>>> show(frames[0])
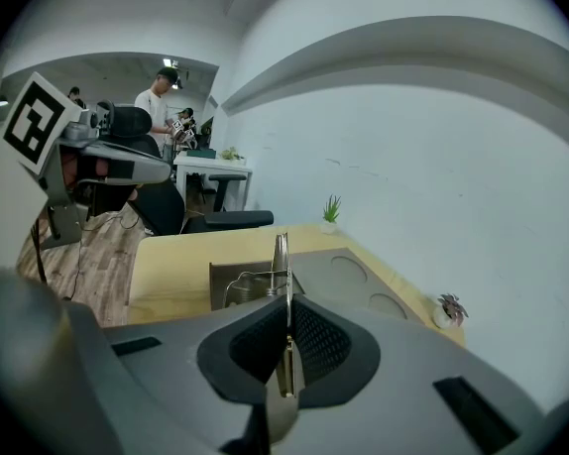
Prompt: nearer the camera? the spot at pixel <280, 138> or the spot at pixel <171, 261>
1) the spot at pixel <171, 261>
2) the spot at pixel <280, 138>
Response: 1

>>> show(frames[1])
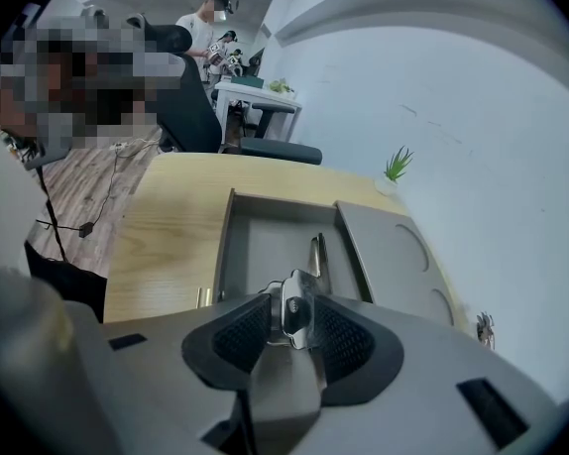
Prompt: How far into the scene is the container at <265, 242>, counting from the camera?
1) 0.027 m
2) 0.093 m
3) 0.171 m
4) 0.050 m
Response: 3

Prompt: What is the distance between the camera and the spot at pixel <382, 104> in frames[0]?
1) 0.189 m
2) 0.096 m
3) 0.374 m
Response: 3

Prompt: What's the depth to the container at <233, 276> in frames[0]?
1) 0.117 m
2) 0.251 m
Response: 2

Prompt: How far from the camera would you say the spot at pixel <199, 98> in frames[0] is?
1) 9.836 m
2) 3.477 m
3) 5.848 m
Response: 2

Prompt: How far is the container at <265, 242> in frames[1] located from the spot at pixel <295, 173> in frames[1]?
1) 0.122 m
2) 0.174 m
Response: 2

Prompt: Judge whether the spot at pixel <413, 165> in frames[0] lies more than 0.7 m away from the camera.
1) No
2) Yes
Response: 1

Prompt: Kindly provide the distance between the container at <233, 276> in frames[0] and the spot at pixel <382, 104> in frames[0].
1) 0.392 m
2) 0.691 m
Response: 2

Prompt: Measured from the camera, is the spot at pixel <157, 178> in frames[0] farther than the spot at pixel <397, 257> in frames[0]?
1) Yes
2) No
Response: 2

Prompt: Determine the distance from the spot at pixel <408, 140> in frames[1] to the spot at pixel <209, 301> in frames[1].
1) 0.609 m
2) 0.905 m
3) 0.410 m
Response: 1

